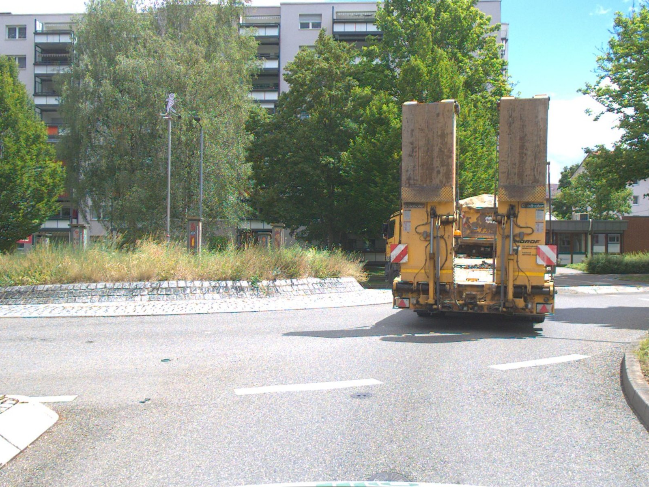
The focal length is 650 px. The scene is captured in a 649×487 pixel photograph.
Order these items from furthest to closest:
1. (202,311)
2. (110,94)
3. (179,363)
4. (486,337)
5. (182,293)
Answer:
(110,94)
(182,293)
(202,311)
(486,337)
(179,363)

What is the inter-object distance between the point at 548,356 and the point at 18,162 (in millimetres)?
28052

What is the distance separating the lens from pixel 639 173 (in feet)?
117

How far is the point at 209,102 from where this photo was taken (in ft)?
128

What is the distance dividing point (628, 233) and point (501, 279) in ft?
139

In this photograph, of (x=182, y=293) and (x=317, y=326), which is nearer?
(x=317, y=326)

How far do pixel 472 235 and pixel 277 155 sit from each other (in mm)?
16937

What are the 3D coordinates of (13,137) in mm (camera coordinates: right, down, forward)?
(-14291, -4619, 30251)

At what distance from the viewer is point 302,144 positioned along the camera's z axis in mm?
36283

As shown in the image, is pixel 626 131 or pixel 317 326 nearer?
pixel 317 326

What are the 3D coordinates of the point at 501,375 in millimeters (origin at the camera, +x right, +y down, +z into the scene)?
(1883, 1334, 6942)

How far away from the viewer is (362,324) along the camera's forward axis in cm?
1088

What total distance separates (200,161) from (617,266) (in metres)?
25.9

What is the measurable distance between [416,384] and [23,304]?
10.6 meters

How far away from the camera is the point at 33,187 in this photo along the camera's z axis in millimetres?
31777

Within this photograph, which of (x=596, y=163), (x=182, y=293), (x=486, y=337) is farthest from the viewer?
(x=596, y=163)

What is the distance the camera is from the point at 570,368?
7.26m

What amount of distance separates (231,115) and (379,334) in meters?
32.1

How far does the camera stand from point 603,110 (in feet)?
125

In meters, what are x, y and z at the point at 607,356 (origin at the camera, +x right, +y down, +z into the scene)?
(3.46, 1.31, 7.96)

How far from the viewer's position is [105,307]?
13.0 metres

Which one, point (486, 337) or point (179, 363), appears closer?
point (179, 363)

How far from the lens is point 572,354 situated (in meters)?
8.07
